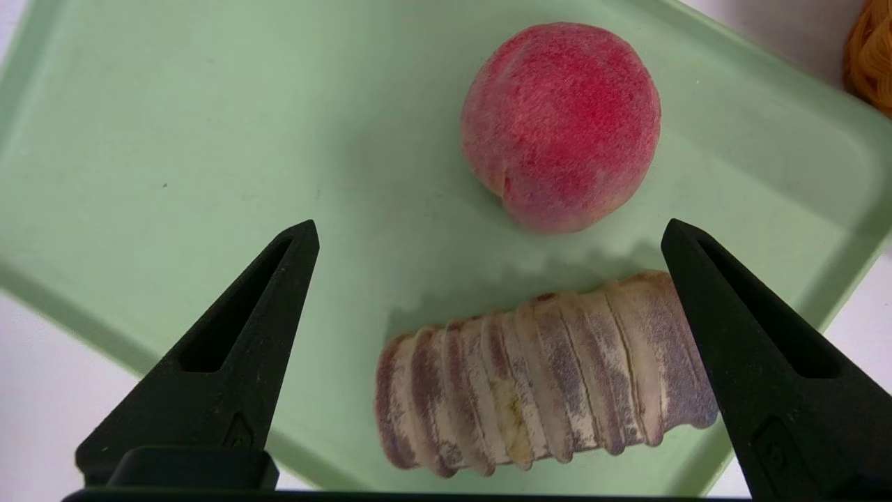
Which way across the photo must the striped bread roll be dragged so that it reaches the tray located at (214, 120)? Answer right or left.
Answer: left
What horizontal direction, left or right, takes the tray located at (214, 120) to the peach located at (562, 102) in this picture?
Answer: right
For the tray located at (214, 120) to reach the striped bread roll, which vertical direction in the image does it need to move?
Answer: down
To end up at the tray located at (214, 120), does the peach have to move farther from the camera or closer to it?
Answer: farther
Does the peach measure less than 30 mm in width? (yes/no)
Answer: No.
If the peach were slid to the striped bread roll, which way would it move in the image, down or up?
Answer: down
